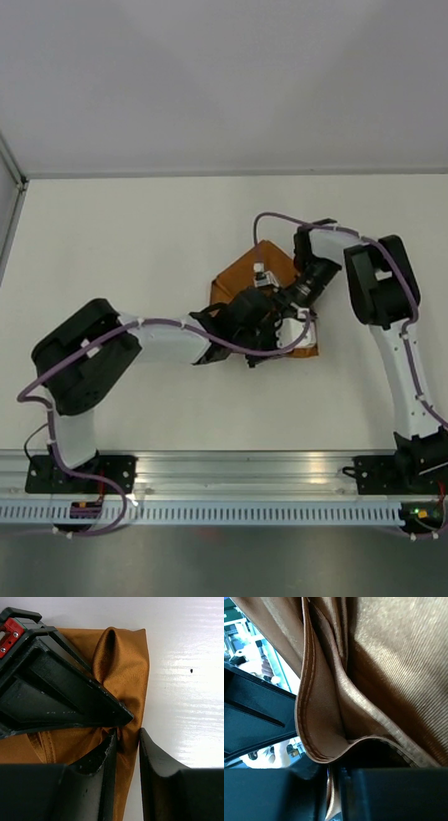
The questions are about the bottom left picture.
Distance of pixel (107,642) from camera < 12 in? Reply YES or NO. YES.
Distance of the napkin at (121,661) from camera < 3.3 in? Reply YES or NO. NO.
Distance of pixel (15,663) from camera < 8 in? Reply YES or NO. YES.
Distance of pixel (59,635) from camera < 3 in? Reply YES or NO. NO.
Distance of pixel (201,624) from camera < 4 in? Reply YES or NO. NO.
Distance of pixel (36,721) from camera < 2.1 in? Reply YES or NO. NO.
